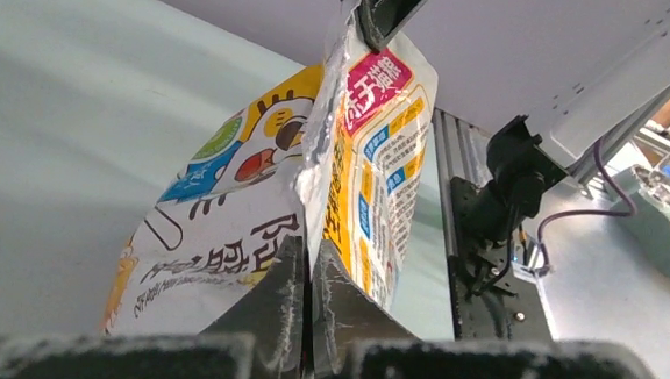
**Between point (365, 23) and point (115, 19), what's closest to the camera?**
point (365, 23)

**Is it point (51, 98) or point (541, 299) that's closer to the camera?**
point (51, 98)

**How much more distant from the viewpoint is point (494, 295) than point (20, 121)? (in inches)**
4.0

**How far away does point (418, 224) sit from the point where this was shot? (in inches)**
24.4

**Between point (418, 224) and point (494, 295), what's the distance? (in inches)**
4.7

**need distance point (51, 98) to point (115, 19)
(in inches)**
8.7

